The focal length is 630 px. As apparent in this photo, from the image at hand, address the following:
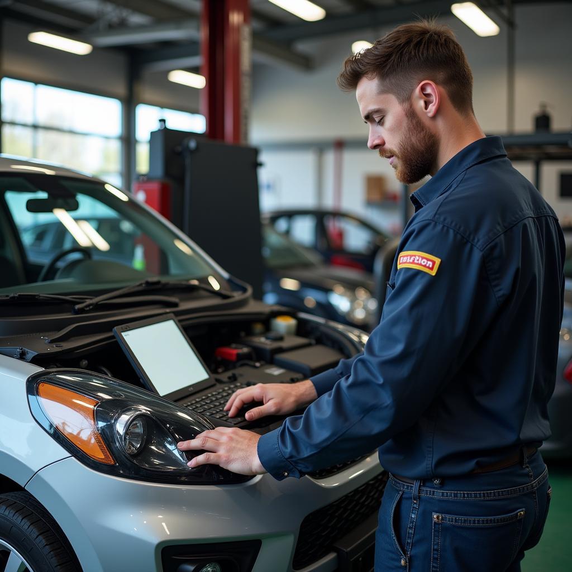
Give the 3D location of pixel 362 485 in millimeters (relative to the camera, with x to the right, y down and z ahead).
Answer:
(220, 571, 1804)

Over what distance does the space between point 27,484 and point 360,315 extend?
3912mm

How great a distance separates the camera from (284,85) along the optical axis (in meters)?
15.3

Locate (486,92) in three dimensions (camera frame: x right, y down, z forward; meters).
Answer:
(3.96, -3.83, 12.48)

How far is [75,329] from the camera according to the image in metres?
1.85

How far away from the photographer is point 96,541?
4.53ft

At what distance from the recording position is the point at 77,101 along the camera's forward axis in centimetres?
1262

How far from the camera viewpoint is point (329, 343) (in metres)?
2.52

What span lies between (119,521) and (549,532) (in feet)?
7.24

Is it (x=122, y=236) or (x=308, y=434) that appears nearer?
(x=308, y=434)

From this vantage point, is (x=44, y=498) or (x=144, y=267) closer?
(x=44, y=498)

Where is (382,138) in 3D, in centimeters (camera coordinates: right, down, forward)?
(21, -32, 135)

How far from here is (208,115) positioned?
5297 mm

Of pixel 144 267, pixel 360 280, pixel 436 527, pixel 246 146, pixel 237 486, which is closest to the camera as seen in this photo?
pixel 436 527

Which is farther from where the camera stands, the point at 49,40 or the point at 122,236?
the point at 49,40

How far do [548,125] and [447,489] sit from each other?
602 cm

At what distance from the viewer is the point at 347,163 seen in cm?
1459

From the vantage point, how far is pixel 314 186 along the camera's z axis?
15125mm

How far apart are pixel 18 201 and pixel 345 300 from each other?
314 cm

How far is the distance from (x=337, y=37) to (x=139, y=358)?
1177 centimetres

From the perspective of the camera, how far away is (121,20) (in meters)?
10.4

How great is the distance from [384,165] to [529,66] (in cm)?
350

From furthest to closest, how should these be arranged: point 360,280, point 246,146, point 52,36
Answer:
1. point 52,36
2. point 360,280
3. point 246,146
